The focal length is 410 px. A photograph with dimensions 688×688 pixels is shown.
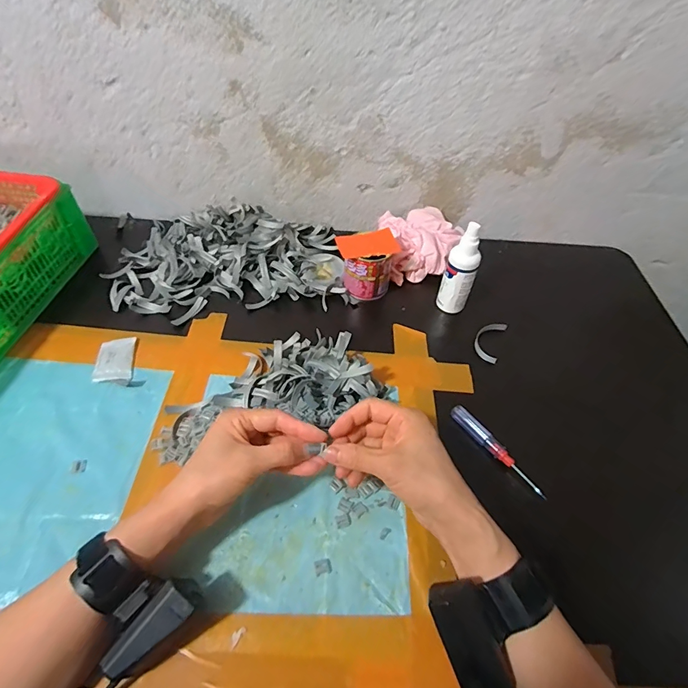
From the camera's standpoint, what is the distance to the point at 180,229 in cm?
65.5

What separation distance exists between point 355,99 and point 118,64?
30.8 cm

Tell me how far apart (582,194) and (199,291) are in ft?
1.915

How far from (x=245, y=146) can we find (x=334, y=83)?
0.511 ft

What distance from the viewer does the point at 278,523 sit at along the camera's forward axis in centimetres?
38.4

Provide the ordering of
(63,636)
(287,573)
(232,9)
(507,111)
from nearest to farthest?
(63,636) < (287,573) < (232,9) < (507,111)

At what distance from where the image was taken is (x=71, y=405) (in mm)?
454

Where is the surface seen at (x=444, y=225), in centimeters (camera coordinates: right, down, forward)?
(15.0, -17.7, 61.9)

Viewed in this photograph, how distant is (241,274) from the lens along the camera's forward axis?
0.587 meters

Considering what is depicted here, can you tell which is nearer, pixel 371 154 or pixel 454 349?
pixel 454 349

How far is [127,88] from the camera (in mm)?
554

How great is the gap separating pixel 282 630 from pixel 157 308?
0.407 metres

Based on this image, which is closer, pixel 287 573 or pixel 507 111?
pixel 287 573

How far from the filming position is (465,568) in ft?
1.039

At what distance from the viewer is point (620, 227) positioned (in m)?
0.663

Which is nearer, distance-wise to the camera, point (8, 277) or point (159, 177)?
point (8, 277)

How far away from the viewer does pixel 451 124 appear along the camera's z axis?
0.569 metres

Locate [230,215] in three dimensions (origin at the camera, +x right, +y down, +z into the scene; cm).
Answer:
(-16.9, -19.2, 62.1)

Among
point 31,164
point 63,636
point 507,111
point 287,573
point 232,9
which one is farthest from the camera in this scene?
point 31,164

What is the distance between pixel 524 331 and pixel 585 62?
1.098 feet

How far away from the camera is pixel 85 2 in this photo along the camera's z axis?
19.06 inches

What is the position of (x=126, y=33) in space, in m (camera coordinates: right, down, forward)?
(-0.266, -0.379, 0.507)

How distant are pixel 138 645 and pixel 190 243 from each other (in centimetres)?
50.1
